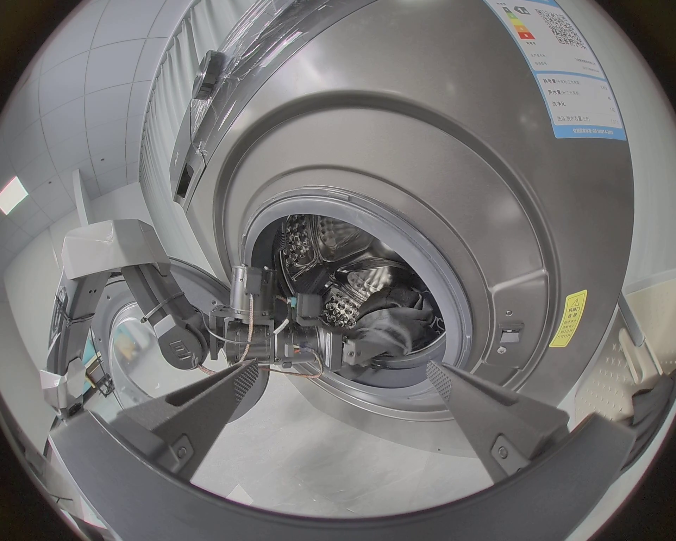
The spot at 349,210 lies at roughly 0.131 m from the camera.
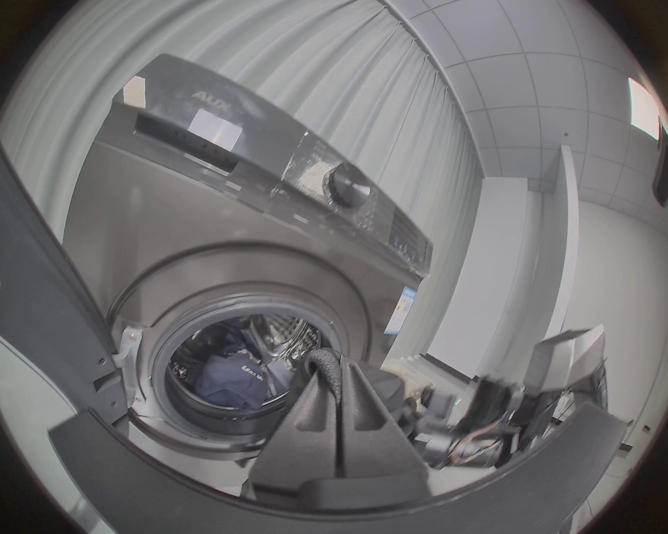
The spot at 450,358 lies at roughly 1.925 m from the camera.
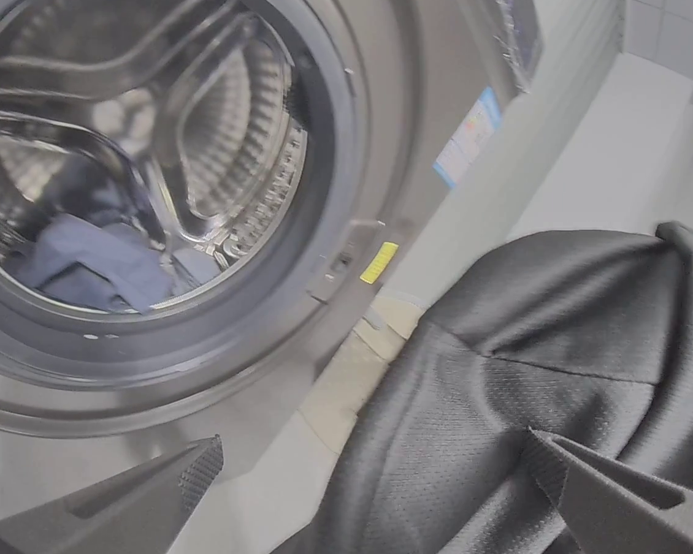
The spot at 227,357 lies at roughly 0.316 m from the camera.
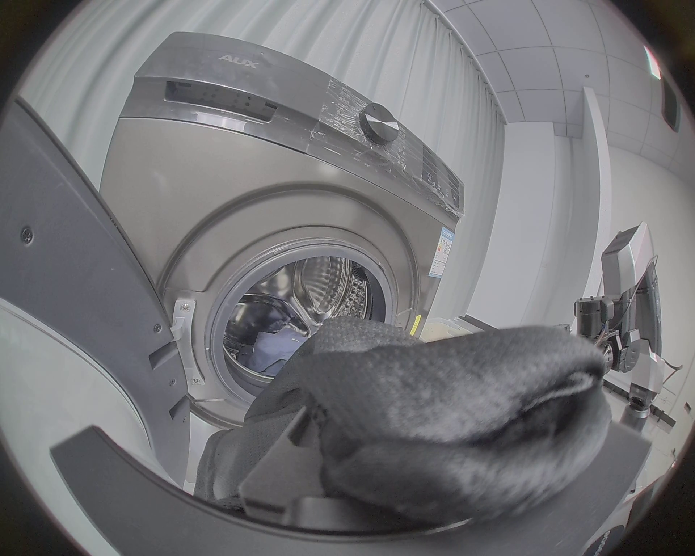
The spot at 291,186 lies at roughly 0.192 m from the camera.
